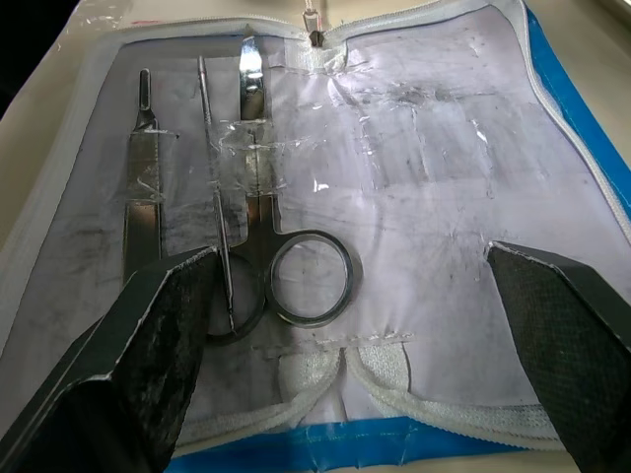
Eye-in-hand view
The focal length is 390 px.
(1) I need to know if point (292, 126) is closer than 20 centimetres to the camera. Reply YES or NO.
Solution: YES.
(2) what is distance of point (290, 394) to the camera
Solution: 8.6 centimetres.
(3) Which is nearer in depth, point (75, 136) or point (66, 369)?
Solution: Point (66, 369).
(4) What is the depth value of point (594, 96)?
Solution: 12.8 centimetres.
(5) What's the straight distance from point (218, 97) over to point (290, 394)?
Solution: 10.3 centimetres.
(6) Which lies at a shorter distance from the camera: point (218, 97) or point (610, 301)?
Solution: Point (610, 301).
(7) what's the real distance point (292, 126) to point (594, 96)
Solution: 10.3 centimetres.
